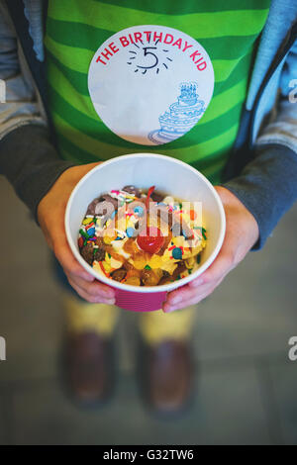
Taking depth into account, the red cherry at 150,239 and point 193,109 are 12.0 centimeters apart.
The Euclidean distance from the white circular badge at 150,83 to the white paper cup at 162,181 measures 8.2 centimeters.
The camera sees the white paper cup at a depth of 47.5 centimeters.
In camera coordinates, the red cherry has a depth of 43.6 centimeters.
